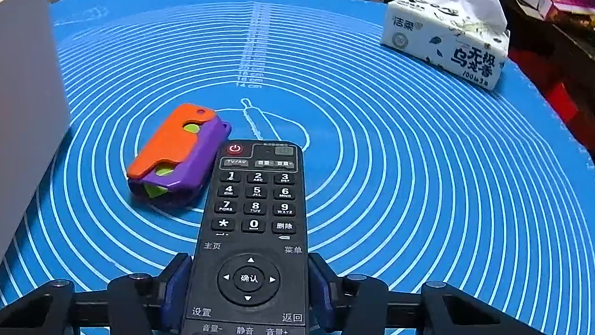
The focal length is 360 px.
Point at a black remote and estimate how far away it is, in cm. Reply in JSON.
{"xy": [251, 240], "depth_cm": 14.1}
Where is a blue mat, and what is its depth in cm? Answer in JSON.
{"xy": [420, 178], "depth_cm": 21.3}
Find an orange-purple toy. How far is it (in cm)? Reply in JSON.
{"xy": [178, 153], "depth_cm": 19.5}
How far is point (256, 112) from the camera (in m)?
0.258
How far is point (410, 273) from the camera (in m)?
0.166
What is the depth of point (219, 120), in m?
0.220
